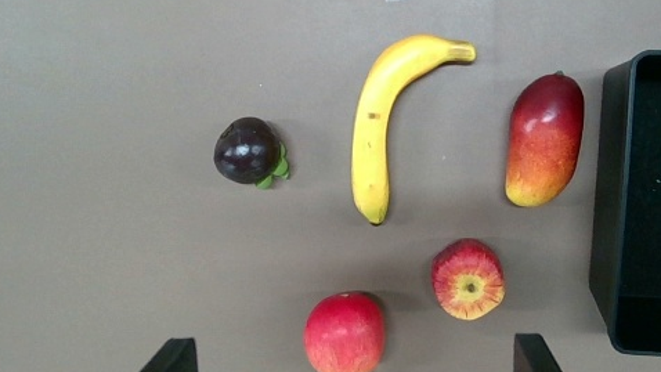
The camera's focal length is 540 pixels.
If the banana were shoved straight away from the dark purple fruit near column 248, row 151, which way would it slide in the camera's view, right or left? right
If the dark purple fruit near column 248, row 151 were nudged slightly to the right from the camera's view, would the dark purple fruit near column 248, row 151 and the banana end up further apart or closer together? closer together
